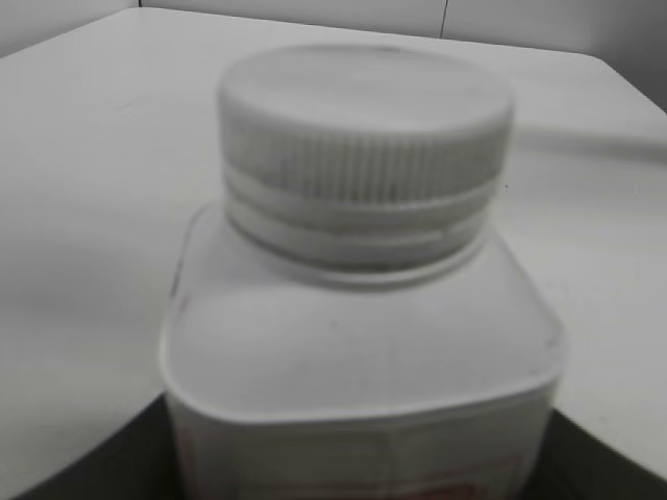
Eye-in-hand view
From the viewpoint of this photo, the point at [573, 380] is 193 millimeters away.
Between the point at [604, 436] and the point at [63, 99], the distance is 398 millimeters.
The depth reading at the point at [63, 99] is 385 millimeters.
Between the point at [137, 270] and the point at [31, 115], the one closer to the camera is the point at [137, 270].
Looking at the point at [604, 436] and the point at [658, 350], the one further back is the point at [658, 350].
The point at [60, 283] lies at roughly 217 millimeters from the camera.
